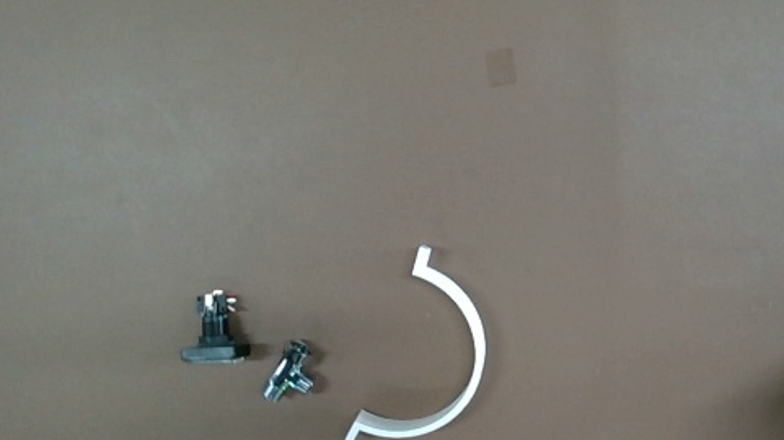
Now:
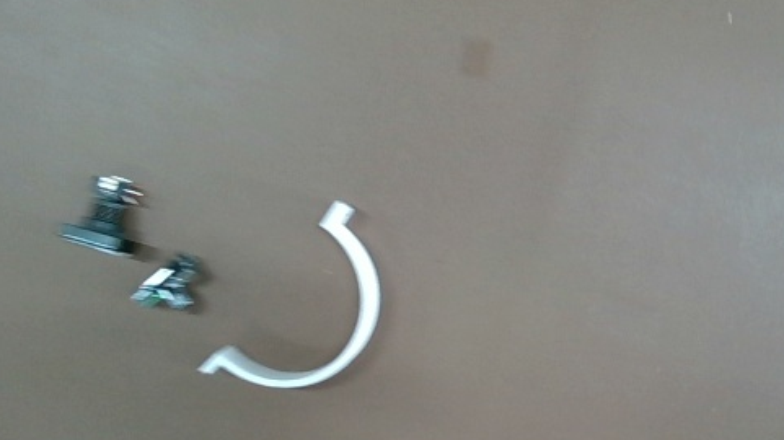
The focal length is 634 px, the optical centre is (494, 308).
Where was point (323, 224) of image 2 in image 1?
[411, 271]
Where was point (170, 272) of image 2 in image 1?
[286, 362]
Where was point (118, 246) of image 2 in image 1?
[234, 354]
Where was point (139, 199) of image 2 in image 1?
[235, 305]
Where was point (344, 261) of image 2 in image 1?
[441, 299]
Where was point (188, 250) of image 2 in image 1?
[295, 336]
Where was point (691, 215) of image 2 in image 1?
[758, 145]
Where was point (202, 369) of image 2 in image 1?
[346, 439]
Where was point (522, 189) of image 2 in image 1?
[585, 176]
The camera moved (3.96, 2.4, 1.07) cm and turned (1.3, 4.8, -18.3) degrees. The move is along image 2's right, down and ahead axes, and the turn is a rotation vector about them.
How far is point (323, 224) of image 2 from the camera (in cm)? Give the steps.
In image 1: (411, 271)
Lens distortion: small
Without the rotation = (411, 271) rotated by (-1.3, -4.8, 18.3) degrees = (371, 252)
Disparity in x = 371 - 323 = 48 px
Pixels from centre = 371 - 494 = -123 px
Depth = (focal length * move right - pixels from centre * move ahead) / disparity = (634 * 3.96 - (-123) * 1.07) / 48 = (2510.64 - (-131.61)) / 48 = 2642.25 / 48 = 55.0 cm
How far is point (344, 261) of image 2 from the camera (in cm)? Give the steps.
In image 1: (441, 299)
Lens distortion: small
Without the rotation = (441, 299) rotated by (-1.3, -4.8, 18.3) degrees = (391, 288)
Disparity in x = 391 - 344 = 47 px
Pixels from centre = 391 - 494 = -103 px
Depth = (focal length * move right - pixels from centre * move ahead) / disparity = (634 * 3.96 - (-103) * 1.07) / 47 = (2510.64 - (-110.21)) / 47 = 2620.85 / 47 = 55.8 cm
